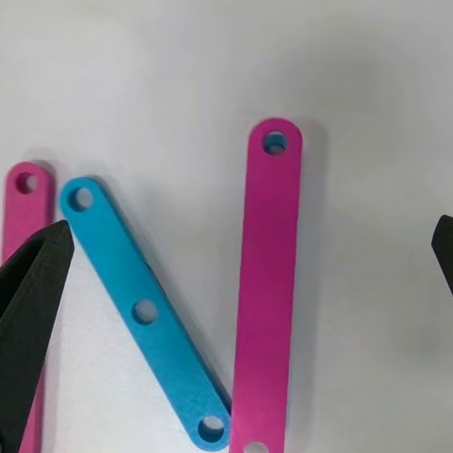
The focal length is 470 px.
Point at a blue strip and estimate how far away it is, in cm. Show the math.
Position in the image: (98, 227)
Endpoints: (71, 180), (224, 447)
Apparent size = √((224 - 71)² + (447 - 180)²) = 308 px
Real size ≈ 11.7 cm
Depth = focal length × real size / apparent size = 470 × 11.7 / 308 = 17.9 cm
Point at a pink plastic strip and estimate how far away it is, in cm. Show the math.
Position in the image: (272, 171)
Endpoints: (239, 297), (292, 300)
Apparent size = √((292 - 239)² + (300 - 297)²) = 53 px
Real size ≈ 1.9 cm
Depth = focal length × real size / apparent size = 470 × 1.9 / 53 = 16.8 cm
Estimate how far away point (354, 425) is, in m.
0.176
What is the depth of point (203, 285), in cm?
18.4
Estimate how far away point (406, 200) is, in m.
0.177
